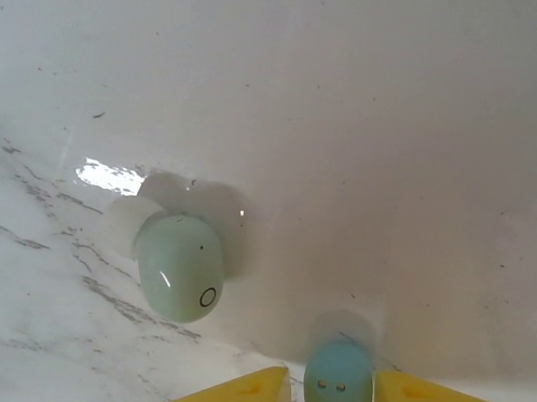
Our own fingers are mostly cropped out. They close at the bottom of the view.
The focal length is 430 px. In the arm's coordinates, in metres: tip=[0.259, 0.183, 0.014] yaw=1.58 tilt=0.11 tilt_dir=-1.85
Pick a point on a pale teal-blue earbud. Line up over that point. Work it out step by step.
Pale teal-blue earbud: at (339, 384)
Where the gripper would land: (332, 386)
Offset right in the image ≈ 0.002 m
Offset up in the image ≈ 0.002 m
Image right, in the arm's axes = (cos(yaw), sin(yaw)) = (cos(1.58), sin(1.58)) = (-0.009, 1.000)
Image up, in the arm's axes = (-sin(yaw), cos(yaw)) = (-1.000, -0.009)
Move = offset right × image right + offset up × image up = 0.002 × (-0.009, 1.000) + 0.002 × (-1.000, -0.009) = (-0.002, 0.002) m
Goal = tip + move = (0.259, 0.183) + (-0.002, 0.002) = (0.257, 0.185) m
Length of the move = √((-0.002)² + 0.002²) = 0.003 m
Already lined up (within 0.02 m)? 0.003 < 0.02, so yes
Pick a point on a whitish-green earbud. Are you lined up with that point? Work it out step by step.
Whitish-green earbud: at (178, 265)
Where the gripper would land: (332, 386)
Offset right in the image ≈ -0.028 m
Offset up in the image ≈ 0.032 m
Image right, in the arm's axes = (cos(yaw), sin(yaw)) = (cos(1.58), sin(1.58)) = (-0.009, 1.000)
Image up, in the arm's axes = (-sin(yaw), cos(yaw)) = (-1.000, -0.009)
Move = offset right × image right + offset up × image up = -0.028 × (-0.009, 1.000) + 0.032 × (-1.000, -0.009) = (-0.032, -0.028) m
Goal = tip + move = (0.259, 0.183) + (-0.032, -0.028) = (0.227, 0.155) m
Length of the move = √((-0.032)² + (-0.028)²) = 0.043 m
Lined up (within 0.02 m)? 0.043 ≥ 0.02, so no
